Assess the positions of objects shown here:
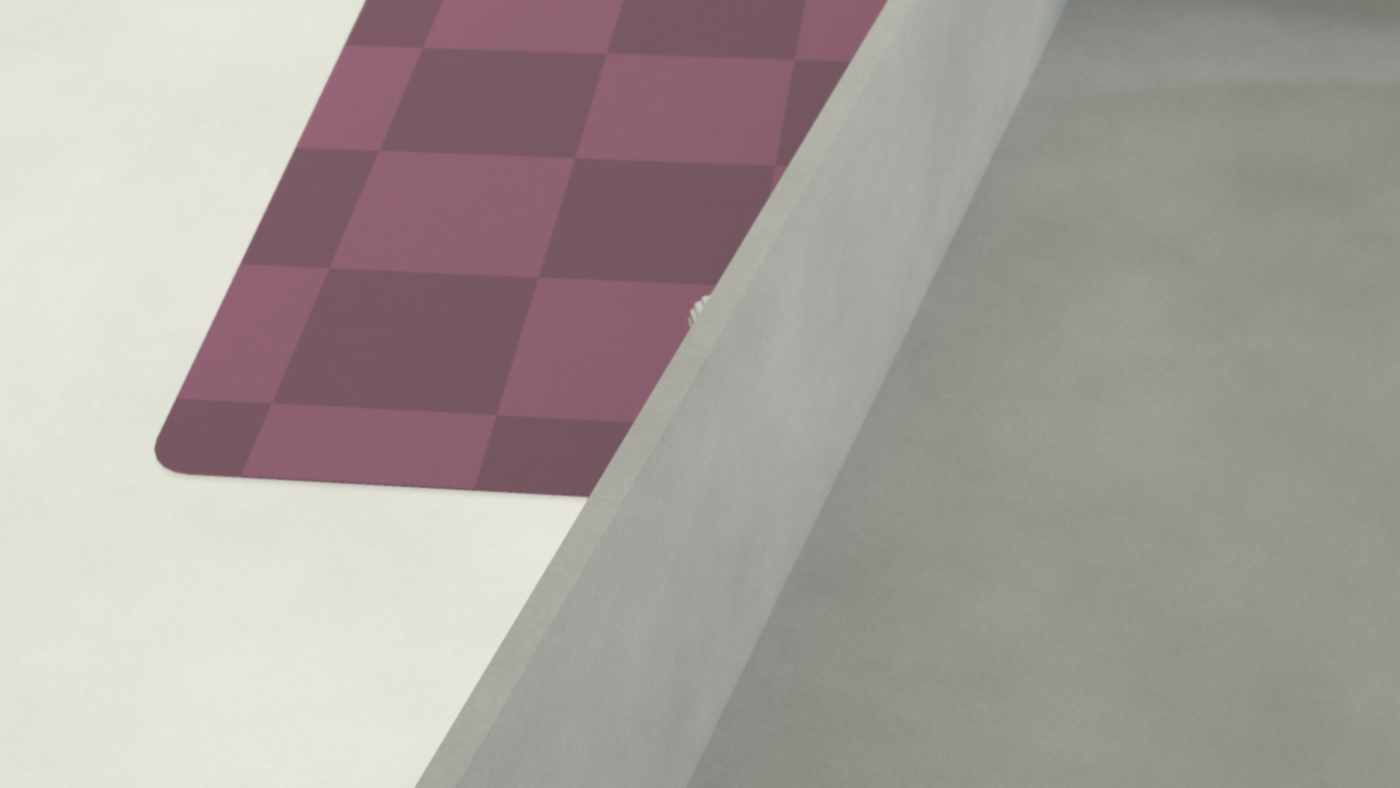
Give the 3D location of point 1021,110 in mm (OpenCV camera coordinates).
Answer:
(70, -62, 502)

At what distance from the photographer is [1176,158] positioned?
0.485m

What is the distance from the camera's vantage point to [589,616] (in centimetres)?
29.7

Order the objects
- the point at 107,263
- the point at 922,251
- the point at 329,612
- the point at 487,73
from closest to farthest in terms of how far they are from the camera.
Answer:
the point at 329,612
the point at 922,251
the point at 107,263
the point at 487,73

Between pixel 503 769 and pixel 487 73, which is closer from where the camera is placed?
pixel 503 769

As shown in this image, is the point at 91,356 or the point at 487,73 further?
the point at 487,73

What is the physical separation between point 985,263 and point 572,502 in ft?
0.337

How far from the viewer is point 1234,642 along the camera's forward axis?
1.232ft

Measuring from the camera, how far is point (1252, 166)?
0.481m

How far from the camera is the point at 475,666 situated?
382 mm

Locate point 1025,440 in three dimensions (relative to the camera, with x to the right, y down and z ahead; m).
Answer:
(0.059, 0.008, 0.416)

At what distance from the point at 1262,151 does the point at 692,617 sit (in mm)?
206

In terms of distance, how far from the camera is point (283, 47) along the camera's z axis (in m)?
0.541

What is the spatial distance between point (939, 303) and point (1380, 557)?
10.2 centimetres

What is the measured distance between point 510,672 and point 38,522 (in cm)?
16.8

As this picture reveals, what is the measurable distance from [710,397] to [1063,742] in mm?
84

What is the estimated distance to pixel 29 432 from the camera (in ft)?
1.425

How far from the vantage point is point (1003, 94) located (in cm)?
48.7

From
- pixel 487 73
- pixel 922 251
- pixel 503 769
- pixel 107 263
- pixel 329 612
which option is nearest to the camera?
pixel 503 769

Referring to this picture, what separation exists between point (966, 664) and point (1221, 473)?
66mm

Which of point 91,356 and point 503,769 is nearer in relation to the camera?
point 503,769

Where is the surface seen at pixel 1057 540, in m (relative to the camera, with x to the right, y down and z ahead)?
(0.062, 0.025, 0.396)

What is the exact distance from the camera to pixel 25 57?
21.35 inches
